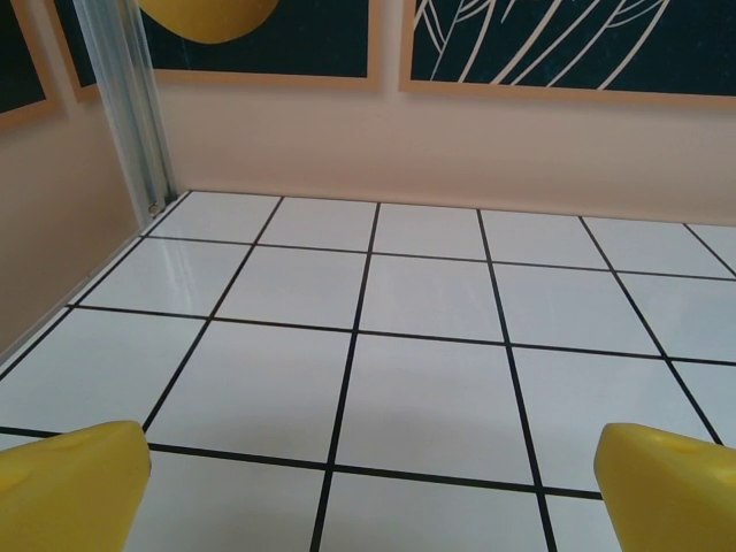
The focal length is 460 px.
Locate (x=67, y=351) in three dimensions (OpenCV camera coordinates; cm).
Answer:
(-18.6, 4.5, 28.1)

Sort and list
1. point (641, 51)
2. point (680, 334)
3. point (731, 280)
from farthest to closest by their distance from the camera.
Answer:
1. point (641, 51)
2. point (731, 280)
3. point (680, 334)

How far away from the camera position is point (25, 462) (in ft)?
0.221

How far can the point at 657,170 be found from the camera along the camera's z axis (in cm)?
45.3

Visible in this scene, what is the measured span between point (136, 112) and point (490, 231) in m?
0.374

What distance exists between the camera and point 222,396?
255mm

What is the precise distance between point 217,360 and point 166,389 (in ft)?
0.109

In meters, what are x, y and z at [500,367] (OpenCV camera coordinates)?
(0.083, 0.054, 0.279)

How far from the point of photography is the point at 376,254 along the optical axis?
0.383 metres

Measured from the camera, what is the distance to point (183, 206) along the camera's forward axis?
453 millimetres

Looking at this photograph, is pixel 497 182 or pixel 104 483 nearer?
pixel 104 483

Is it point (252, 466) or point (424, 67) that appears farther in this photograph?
point (424, 67)

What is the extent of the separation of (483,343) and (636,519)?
0.222 meters

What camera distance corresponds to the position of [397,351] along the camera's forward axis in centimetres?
28.8

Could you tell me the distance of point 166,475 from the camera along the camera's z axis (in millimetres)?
215

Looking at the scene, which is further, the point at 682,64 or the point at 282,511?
the point at 682,64

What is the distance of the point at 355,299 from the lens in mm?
332

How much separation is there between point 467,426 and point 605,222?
0.983 feet

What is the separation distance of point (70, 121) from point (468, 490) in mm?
432

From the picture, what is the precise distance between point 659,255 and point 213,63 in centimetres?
45.4

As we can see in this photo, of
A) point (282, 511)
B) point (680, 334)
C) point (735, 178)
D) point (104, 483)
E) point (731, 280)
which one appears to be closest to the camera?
point (104, 483)

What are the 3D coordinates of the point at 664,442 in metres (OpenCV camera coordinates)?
(0.052, 0.028, 0.078)

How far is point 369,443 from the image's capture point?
0.762ft
